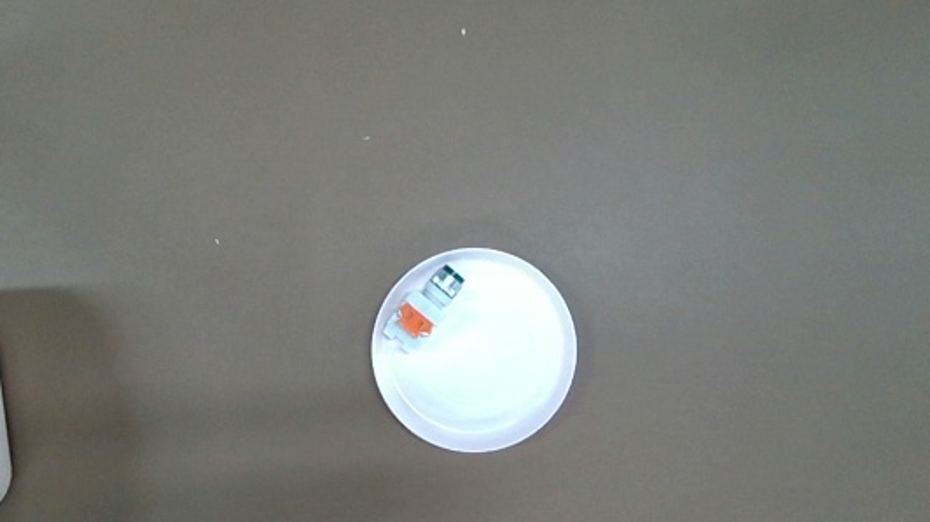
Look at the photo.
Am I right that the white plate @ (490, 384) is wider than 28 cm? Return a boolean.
False
